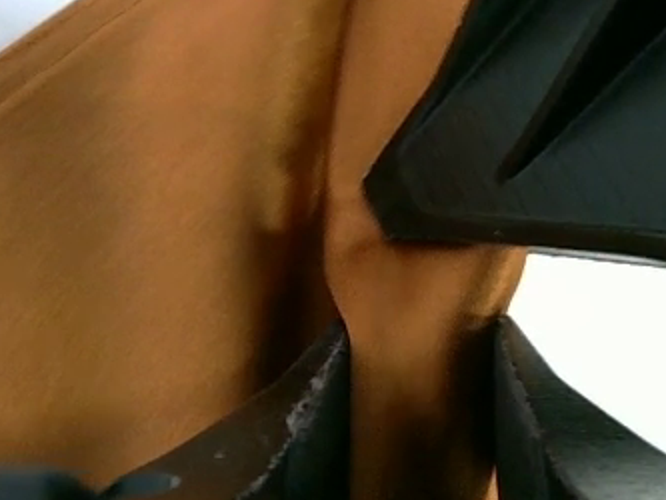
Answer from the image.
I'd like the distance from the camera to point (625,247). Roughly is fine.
0.10 m
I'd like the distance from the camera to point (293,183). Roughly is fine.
0.15 m
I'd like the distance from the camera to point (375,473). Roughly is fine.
0.13 m
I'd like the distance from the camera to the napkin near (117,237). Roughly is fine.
0.14 m
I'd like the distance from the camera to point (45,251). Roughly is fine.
0.14 m
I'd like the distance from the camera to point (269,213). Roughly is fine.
0.15 m
